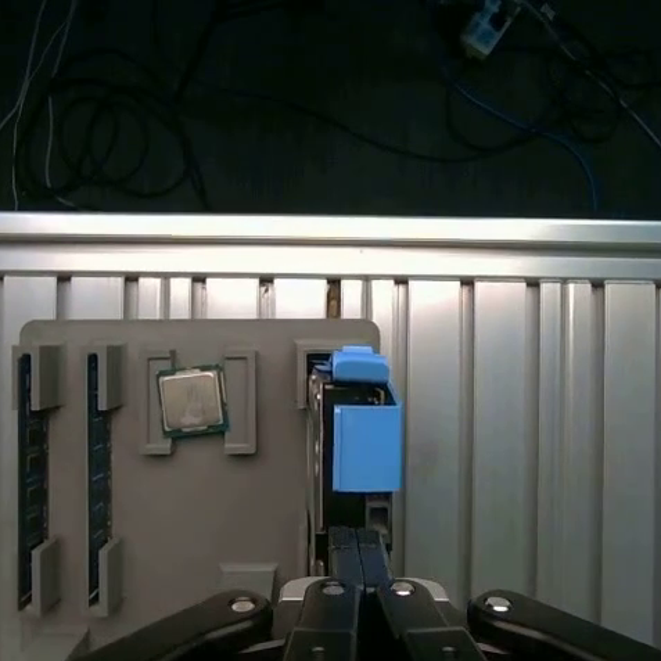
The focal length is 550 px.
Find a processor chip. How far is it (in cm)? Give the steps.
Location: (193, 391)
Edge pixels: (189, 367), (195, 434)
Size in pixels = √((195 − 189)² + (434 − 367)²) = 67 px
Real size ≈ 3.7 cm
Distance = focal length × real size ÷ size in pixels = 550 × 3.7 ÷ 67 = 30.4 cm
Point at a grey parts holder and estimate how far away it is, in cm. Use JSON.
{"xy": [205, 513], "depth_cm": 31.6}
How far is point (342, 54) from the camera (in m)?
1.151
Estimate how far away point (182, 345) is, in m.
0.314
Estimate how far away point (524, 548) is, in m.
0.326
